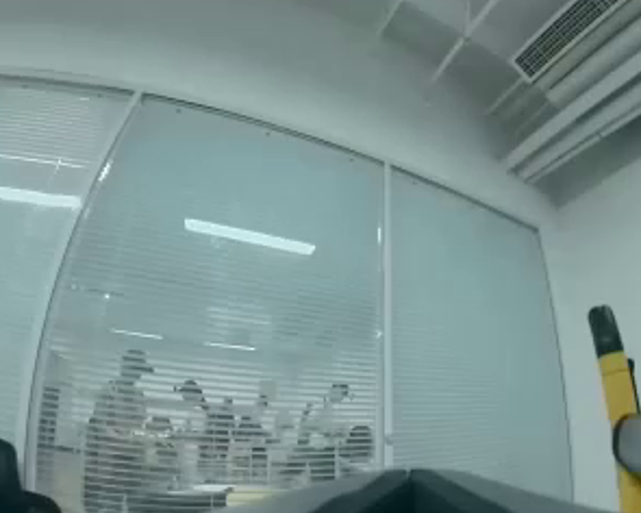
Query: I want to know how far the knife at pixel (613,411) is from the camera. Give it in centimeters. Return JSON.
Result: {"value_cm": 9.4}
Query: Does the spot at pixel (579,355) lie beyond 300 cm of the camera? Return JSON.
Result: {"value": false}
Query: How far from the camera would you say the spot at pixel (489,457) is (centimeters)? Return JSON.
Result: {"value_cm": 100.3}
Query: Along the viewing direction, how far away is the spot at pixel (253,292) (centimeters)? Return JSON.
Result: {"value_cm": 105.5}
